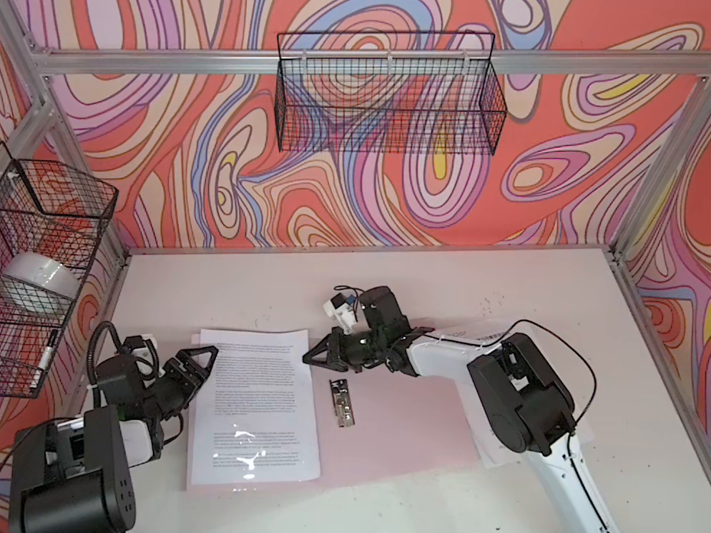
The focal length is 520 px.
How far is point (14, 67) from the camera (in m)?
0.893
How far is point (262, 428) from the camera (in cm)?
91.4
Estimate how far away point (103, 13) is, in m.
0.873
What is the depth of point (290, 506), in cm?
86.6
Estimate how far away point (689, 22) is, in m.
0.902
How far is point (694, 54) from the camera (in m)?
0.930
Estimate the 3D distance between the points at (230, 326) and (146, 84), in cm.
48.3
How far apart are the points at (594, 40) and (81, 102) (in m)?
0.945
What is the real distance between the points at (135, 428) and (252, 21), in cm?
69.1
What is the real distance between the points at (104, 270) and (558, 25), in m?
1.065
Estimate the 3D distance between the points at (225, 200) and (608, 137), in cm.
82.1
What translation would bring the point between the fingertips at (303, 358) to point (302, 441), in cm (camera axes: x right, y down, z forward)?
0.7, 13.2, -10.6
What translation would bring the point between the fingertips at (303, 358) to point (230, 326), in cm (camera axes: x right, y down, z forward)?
-15.5, -5.8, 6.2
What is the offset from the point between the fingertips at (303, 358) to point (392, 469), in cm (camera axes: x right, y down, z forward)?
16.2, 18.0, -11.3
